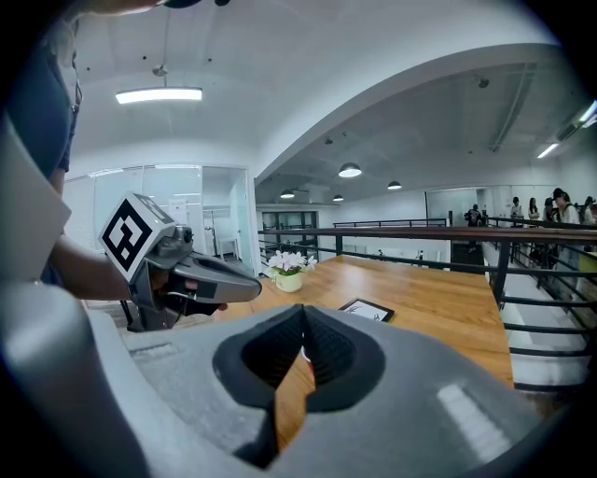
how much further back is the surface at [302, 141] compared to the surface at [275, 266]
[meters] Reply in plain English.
Just about 1.05 meters.

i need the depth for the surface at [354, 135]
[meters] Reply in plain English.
I'd say 3.00 meters.

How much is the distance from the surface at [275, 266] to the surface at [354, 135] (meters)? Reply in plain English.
Around 3.86 meters.

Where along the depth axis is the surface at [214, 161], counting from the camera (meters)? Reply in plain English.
The surface at [214, 161] sits about 2.35 meters away.

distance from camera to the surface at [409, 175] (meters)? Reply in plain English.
About 4.30 meters from the camera.

